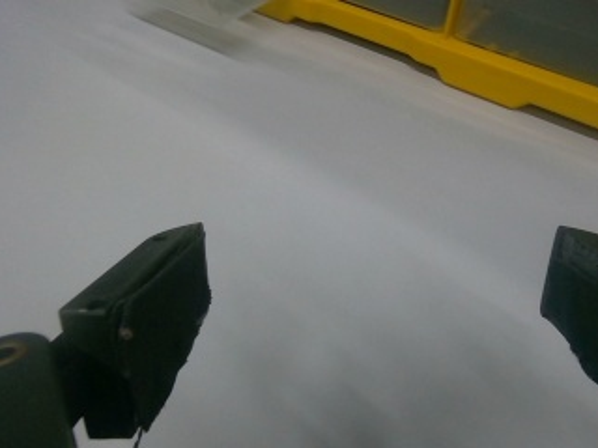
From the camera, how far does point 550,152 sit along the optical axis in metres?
0.220

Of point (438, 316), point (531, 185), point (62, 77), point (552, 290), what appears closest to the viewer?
point (552, 290)

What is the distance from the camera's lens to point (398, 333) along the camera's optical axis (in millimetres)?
154

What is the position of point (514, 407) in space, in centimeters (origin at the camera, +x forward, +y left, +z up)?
(13.4, -7.5, -6.4)

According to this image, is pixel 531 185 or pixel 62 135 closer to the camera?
pixel 531 185

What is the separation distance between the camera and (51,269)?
18.0 cm

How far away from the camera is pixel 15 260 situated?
18.4 cm

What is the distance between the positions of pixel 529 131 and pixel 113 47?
291 mm

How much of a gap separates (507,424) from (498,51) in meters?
0.217

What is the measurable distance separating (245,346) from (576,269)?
0.113 m

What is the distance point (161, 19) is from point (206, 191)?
0.206 metres

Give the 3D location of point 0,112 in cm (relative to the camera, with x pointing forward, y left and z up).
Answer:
(25.4, 17.5, 6.6)

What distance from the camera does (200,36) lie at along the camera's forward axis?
315mm

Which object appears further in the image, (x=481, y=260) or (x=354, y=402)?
(x=481, y=260)

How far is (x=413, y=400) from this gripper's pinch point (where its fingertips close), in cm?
6.5

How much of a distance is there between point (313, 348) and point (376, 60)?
21.9 cm

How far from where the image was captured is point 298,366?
148 millimetres

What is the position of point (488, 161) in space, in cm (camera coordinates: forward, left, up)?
(21.6, -10.5, 3.5)

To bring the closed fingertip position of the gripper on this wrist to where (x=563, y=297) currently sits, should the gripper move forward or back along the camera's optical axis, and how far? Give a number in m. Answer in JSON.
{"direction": "back", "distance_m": 0.029}

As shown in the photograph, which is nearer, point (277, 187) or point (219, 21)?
point (277, 187)

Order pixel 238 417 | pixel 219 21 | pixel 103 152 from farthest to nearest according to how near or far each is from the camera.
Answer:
1. pixel 219 21
2. pixel 103 152
3. pixel 238 417

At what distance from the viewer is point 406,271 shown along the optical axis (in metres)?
0.172

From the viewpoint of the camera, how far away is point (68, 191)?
8.26 inches

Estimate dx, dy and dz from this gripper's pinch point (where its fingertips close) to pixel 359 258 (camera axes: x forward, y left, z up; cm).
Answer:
(6.6, -0.8, -0.9)

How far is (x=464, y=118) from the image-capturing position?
241 mm

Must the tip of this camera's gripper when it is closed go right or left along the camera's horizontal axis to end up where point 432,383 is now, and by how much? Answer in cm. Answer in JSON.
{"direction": "right", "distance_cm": 2.9}

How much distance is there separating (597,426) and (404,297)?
7.8 cm
